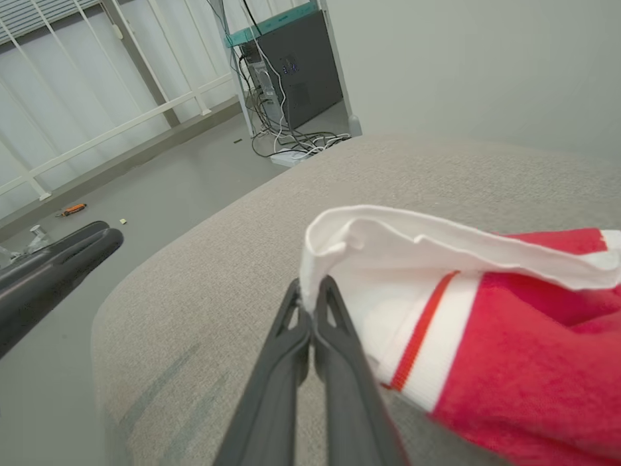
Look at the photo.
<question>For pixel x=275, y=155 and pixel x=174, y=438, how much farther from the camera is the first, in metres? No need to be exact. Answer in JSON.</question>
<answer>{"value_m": 1.4}</answer>
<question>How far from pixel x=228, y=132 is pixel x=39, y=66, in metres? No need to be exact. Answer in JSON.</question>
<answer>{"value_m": 1.0}</answer>
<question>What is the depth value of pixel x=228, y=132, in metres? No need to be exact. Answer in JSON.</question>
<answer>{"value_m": 2.1}</answer>
